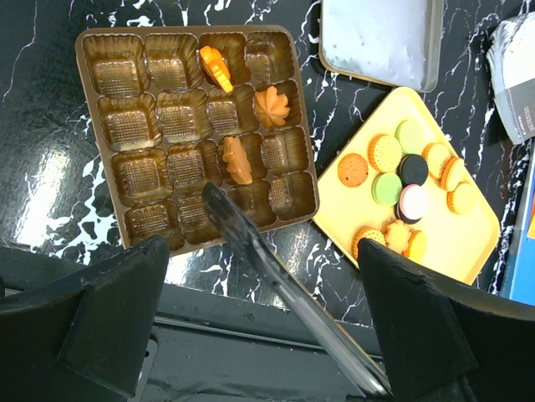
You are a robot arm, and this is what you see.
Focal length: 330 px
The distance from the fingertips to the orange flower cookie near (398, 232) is 32 cm.
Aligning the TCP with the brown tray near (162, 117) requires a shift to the left.
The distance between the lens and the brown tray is 30 cm.
